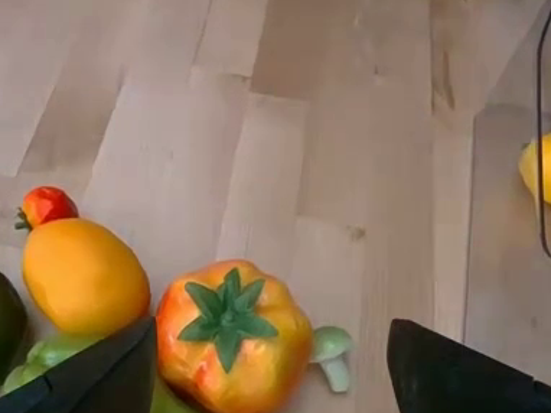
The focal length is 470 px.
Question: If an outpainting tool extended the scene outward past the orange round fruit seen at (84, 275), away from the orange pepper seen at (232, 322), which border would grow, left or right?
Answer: left

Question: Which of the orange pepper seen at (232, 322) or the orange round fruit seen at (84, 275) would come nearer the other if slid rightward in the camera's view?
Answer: the orange round fruit

